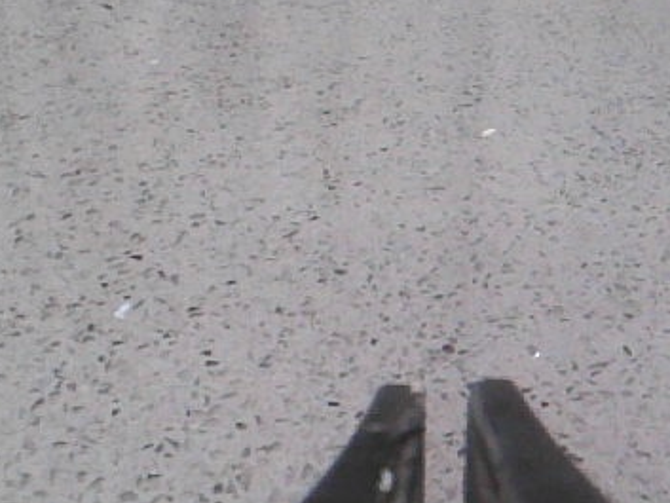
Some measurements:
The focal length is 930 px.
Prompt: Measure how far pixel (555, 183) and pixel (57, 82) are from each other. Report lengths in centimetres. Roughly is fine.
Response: 15 centimetres

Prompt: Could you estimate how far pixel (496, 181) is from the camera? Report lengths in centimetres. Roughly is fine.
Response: 25 centimetres

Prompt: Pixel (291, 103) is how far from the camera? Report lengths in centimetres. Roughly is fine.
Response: 28 centimetres

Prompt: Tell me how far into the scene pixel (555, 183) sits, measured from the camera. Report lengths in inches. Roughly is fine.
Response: 10 inches

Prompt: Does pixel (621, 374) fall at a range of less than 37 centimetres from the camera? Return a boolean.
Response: True

